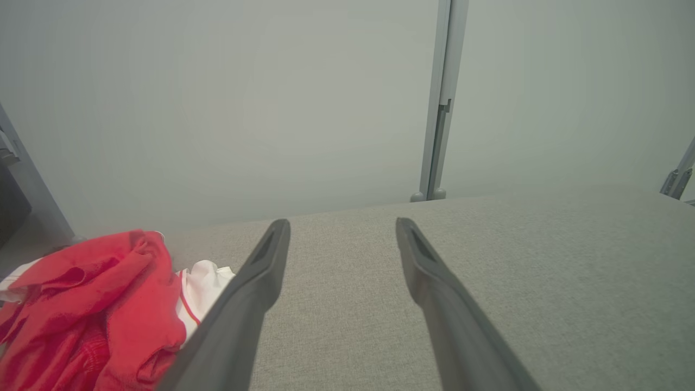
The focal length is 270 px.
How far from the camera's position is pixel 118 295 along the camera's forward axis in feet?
0.76

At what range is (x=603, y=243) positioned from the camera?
0.36 metres

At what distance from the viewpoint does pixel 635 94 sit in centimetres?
75.7

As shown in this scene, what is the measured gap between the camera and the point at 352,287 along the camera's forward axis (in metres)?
0.31

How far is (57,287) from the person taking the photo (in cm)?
20.6

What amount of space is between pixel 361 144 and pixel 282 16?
33.7 cm

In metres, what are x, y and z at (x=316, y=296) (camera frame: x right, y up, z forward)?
(-0.034, -0.120, 0.298)

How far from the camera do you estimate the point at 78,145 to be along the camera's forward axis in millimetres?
583

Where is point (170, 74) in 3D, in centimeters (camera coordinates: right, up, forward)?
(-37.5, 24.5, 55.9)

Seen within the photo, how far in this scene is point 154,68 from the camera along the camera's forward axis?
54.8 centimetres

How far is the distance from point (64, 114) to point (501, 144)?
108.8 cm

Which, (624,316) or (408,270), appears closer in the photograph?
(408,270)

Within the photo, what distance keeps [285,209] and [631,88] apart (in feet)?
3.52

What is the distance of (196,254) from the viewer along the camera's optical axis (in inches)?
15.40

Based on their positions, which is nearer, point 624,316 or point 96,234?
point 624,316

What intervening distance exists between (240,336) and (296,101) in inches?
24.62
